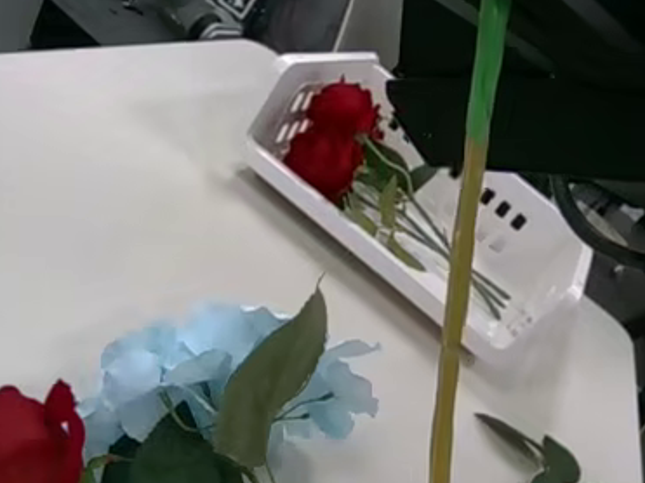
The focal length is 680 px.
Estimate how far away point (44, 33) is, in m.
2.159
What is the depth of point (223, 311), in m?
0.351
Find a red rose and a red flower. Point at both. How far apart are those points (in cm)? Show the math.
Red rose: at (329, 162), depth ~ 66.5 cm
Red flower: at (345, 108), depth ~ 65.9 cm
Difference across the image ~ 5.4 cm
Depth difference = 66.5 - 65.9 = 0.6 cm
Straight-line distance = sqrt(difference across the image**2 + depth difference**2) = sqrt(5.4**2 + 0.6**2) = 5.4 cm
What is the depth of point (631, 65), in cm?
10.8
